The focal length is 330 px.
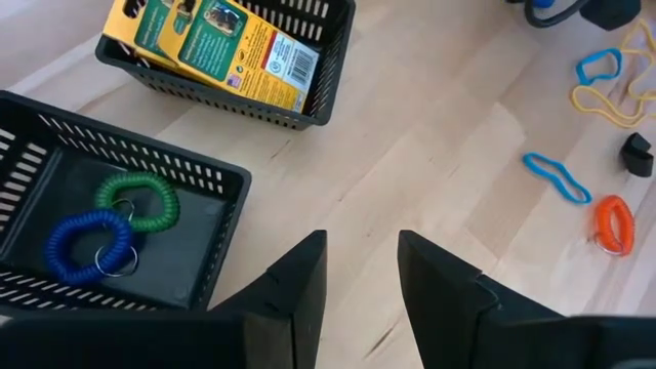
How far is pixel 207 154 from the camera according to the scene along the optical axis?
263 millimetres

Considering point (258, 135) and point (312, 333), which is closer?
point (312, 333)

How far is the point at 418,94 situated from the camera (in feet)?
1.046

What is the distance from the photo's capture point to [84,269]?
21.7 cm

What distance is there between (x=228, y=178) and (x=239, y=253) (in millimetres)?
64

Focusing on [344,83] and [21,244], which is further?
[344,83]

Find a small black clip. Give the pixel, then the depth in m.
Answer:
(639, 154), 0.341 m

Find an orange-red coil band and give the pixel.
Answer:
(613,221)

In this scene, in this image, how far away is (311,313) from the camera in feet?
0.243

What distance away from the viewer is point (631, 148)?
1.149 feet

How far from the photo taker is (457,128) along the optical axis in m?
0.320

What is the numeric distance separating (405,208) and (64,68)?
0.965 ft

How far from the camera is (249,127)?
10.81 inches

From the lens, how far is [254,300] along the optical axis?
6.1cm

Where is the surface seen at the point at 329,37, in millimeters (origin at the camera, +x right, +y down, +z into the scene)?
(-1, -129, 284)

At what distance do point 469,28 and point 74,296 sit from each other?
1.368 feet

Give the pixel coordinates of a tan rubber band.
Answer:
[605,100]

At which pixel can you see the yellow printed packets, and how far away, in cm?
(210, 41), 23.9 cm

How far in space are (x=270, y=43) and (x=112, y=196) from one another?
164 millimetres

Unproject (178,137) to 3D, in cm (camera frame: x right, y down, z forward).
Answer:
(-12.0, -3.9, 26.0)

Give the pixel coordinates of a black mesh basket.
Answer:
[221, 221]

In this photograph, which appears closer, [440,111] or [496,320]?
[496,320]

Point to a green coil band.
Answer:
(138,200)
